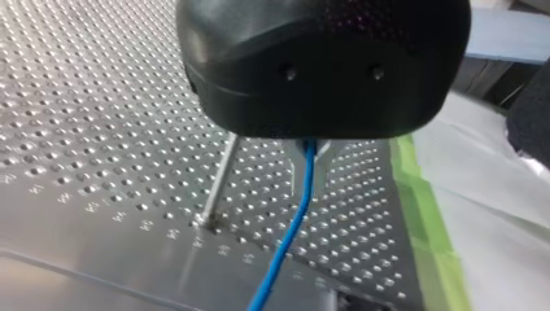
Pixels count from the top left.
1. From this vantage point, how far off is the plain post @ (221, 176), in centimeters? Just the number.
28.6
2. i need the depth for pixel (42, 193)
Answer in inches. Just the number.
11.0
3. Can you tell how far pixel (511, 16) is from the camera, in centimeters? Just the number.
107.6
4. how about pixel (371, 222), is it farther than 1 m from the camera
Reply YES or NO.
NO.
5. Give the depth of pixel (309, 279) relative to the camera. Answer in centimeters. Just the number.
30.8
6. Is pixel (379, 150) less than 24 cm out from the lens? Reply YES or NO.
NO.
